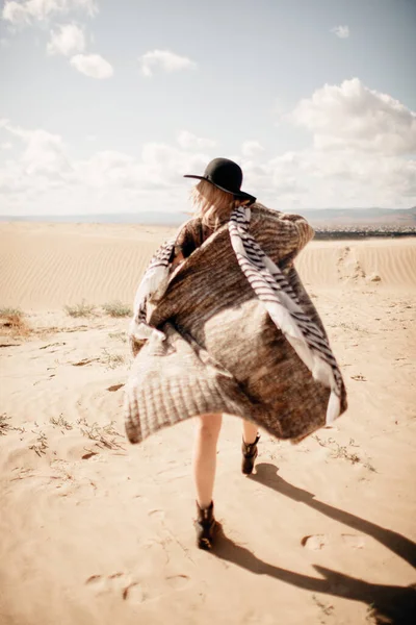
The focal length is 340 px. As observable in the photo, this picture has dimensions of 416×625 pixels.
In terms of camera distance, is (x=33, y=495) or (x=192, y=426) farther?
(x=192, y=426)

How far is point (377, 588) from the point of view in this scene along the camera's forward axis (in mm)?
1629

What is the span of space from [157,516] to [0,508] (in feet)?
3.21

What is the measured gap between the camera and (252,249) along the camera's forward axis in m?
1.55

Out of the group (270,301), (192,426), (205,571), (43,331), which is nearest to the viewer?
(270,301)

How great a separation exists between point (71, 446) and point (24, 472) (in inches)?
15.0

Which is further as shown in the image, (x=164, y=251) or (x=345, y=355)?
(x=345, y=355)

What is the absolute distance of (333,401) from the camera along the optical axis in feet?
4.54

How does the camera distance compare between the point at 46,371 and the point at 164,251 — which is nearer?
the point at 164,251

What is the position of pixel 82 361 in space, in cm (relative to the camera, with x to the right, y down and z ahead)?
(-182, 72, 495)

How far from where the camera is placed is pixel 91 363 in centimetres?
490

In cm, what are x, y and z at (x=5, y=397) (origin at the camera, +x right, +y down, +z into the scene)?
(-223, 93, 376)

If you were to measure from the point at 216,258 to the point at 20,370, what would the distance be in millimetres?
4244

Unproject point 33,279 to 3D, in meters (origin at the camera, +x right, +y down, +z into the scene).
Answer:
(-7.80, -1.47, 15.27)

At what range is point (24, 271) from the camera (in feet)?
52.3

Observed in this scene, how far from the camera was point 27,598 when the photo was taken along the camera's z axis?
1594mm

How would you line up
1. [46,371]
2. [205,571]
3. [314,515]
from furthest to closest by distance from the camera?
[46,371], [314,515], [205,571]

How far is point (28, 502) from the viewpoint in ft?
7.05

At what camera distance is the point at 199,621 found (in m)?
1.48

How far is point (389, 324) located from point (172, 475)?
6.07 metres

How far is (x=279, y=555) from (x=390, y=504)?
0.85 metres

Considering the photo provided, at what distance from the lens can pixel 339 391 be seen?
1409 mm

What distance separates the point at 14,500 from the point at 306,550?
5.88 feet
